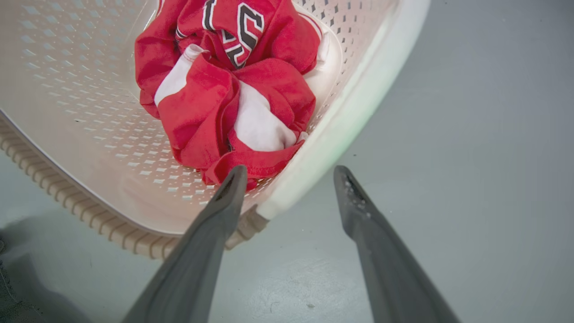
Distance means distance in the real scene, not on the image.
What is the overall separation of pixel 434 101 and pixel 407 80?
0.144ft

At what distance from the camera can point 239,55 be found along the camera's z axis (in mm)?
212

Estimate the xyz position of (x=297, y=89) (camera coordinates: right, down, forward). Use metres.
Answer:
(0.011, -0.064, 0.205)

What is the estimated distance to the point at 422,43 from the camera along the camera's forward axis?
27.9 cm

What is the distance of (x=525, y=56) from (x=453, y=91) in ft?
0.345

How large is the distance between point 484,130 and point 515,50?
0.366ft

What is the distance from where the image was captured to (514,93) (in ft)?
0.880

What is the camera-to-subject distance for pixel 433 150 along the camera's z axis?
0.278 m

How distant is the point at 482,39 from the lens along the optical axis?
0.271 metres

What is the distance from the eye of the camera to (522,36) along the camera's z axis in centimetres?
26.4

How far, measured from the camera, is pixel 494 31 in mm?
268

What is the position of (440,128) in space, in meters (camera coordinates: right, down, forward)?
(0.202, -0.039, 0.280)

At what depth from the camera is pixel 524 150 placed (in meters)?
0.265

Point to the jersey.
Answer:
(224, 103)

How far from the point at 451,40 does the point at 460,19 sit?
0.030 m
